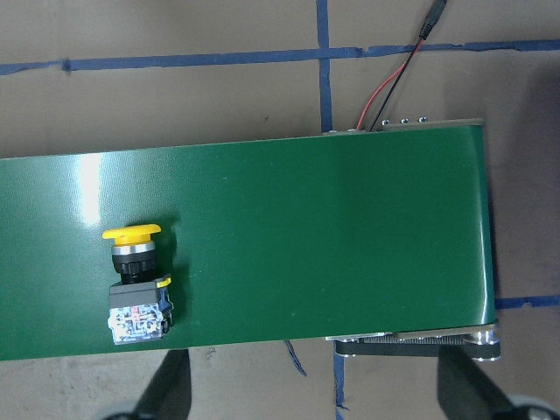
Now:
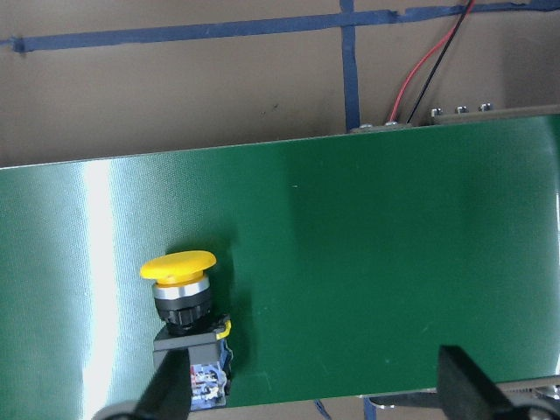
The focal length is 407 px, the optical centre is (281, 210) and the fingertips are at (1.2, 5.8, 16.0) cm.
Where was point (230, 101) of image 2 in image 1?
[230, 113]
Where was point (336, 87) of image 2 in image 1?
[314, 105]
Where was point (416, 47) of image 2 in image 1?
[376, 76]
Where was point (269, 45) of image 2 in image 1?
[263, 71]
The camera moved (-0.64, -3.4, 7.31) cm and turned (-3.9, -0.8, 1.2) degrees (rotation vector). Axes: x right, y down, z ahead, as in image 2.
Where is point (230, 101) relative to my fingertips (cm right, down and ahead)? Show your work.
Same point in image 1: (230, 113)
Lens distortion: small, but the point shifts too little to triangulate reliably
Depth by eye ≈ 29.4 cm
Right of the camera = (x - centre x) × depth / focal length = (230 - 281) × 29.4 / 407 = -3.7 cm
Down from the camera = (y - centre y) × depth / focal length = (101 - 210) × 29.4 / 407 = -7.9 cm
From the fingertips = (right, down, depth) - fingertips = (-3.7, -7.9, 29.4) - (1.2, 5.8, 16.0) = (-4.9, -13.7, 13.4) cm
Is that point where the fingertips would close? no
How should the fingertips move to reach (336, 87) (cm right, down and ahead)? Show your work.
Same point in image 1: (314, 105)
Lens distortion: small
Corrected for the turn = (314, 105) rotated by (3.9, 0.8, -1.2) degrees = (318, 74)
Parallax in x = 318 - 336 = -18 px
Pixels from centre = 318 - 281 = 37 px
Depth = (focal length × move right - pixels from centre × move ahead) / parallax = (407 × (-0.64) - 37 × 7.31) / (-18) = (-260.48 - 270.47) / (-18) = -530.95 / (-18) = 29.5 cm
Right of the camera = (x - centre x) × depth / focal length = (336 - 281) × 29.5 / 407 = 4.0 cm
Down from the camera = (y - centre y) × depth / focal length = (87 - 210) × 29.5 / 407 = -8.9 cm
From the fingertips = (right, down, depth) - fingertips = (4.0, -8.9, 29.5) - (1.2, 5.8, 16.0) = (2.8, -14.7, 13.5) cm
Is that point where the fingertips would close? no
